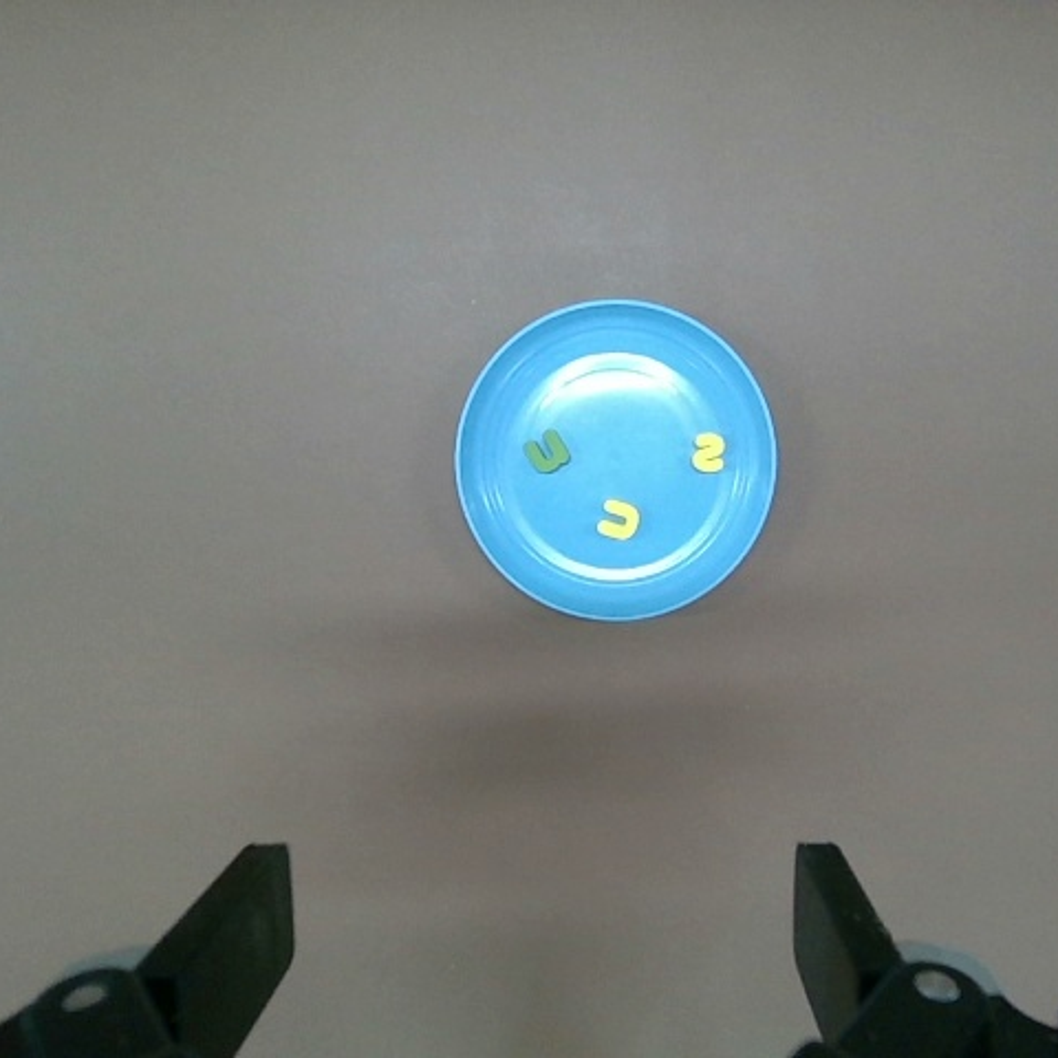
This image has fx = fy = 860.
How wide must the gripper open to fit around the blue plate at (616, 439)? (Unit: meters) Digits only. 0.196
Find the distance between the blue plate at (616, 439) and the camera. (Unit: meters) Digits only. 0.543
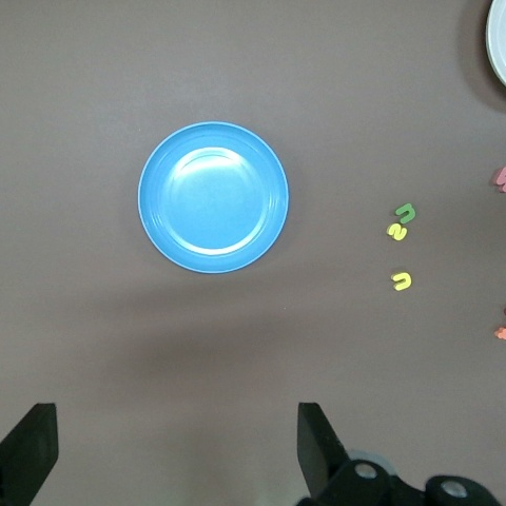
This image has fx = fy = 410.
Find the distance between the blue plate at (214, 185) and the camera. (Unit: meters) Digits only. 0.552
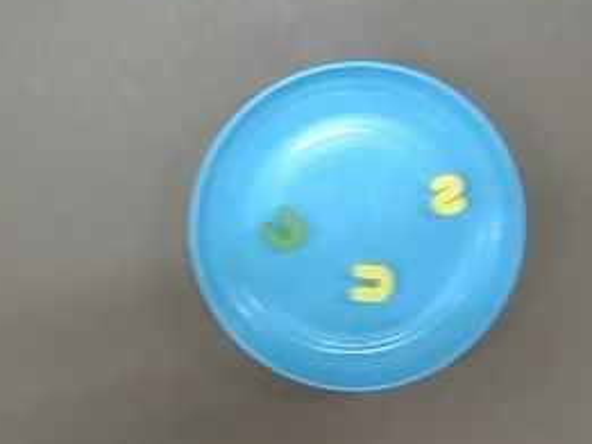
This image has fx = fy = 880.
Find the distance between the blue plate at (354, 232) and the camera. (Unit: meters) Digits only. 0.540
